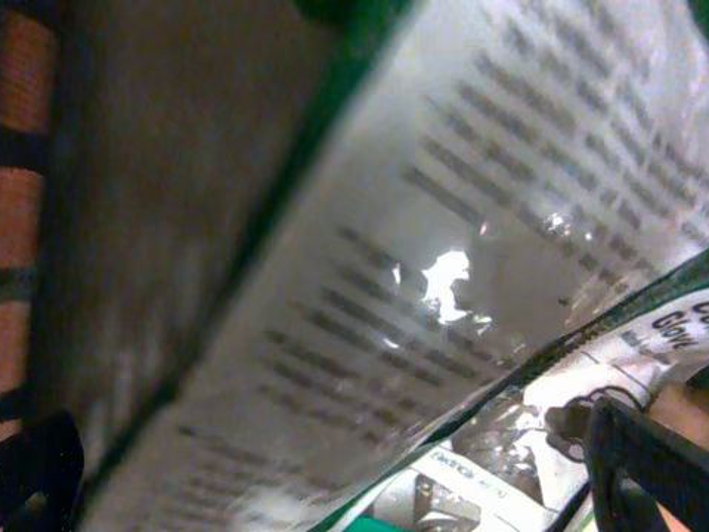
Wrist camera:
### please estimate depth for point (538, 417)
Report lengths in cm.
13.9 centimeters

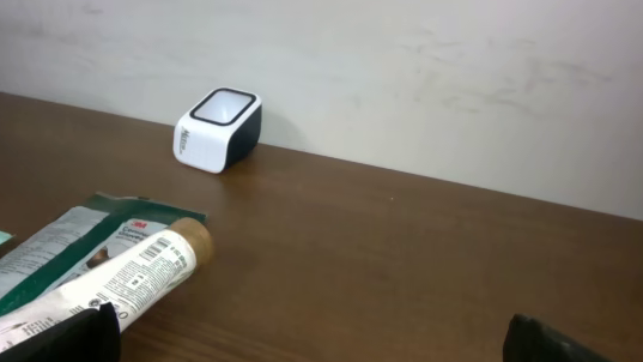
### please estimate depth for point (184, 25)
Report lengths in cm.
61.2 centimeters

